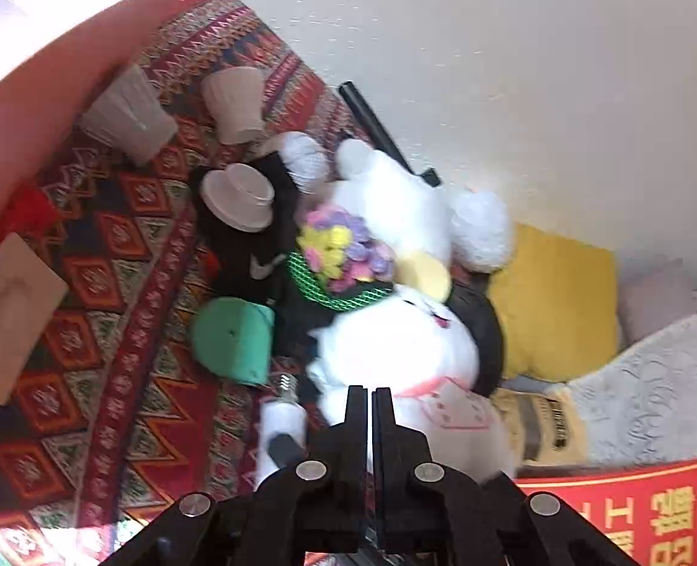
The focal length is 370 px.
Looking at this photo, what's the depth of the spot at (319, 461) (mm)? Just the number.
79

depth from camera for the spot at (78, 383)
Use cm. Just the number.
16

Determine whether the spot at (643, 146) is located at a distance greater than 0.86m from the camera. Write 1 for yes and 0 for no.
0

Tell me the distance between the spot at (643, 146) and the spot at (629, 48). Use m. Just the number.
0.19

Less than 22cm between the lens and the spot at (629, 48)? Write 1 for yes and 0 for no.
0

